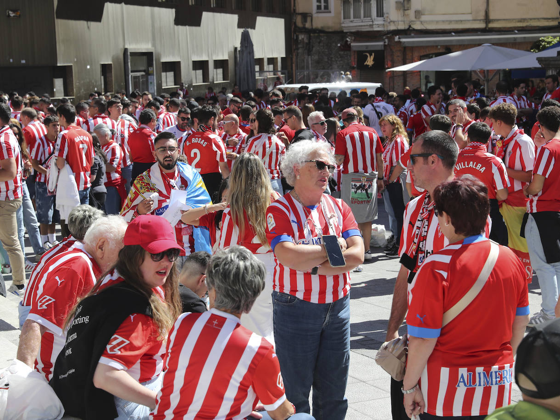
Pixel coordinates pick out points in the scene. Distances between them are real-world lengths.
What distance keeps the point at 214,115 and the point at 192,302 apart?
235 inches

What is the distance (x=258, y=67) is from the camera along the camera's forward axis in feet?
119

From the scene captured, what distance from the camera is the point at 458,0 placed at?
38309mm

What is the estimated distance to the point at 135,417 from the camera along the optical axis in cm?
310

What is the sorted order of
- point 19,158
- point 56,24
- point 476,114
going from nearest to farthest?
point 19,158 < point 476,114 < point 56,24

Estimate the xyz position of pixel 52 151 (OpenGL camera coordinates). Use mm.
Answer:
(-3436, 890, -9963)

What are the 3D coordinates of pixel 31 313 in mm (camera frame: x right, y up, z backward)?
(-1338, -560, -3558)

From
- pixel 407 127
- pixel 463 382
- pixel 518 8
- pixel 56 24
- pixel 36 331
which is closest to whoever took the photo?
pixel 463 382

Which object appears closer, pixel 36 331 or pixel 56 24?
pixel 36 331

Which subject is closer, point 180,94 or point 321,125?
point 321,125

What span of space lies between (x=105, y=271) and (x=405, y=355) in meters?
1.56

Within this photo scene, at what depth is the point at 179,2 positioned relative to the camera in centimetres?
2912

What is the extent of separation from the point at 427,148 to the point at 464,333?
1.16 m

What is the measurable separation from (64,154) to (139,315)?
6.35 meters

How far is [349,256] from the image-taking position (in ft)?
12.4

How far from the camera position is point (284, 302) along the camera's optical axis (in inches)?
150

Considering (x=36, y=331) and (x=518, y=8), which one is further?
(x=518, y=8)

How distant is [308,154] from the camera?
390cm

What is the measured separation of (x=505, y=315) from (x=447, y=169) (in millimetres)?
1001

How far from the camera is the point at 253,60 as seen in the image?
30.4 metres

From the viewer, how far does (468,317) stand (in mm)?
2801

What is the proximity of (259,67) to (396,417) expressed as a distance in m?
34.3

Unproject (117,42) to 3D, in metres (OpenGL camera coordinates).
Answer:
(-6.15, 6.31, -24.89)
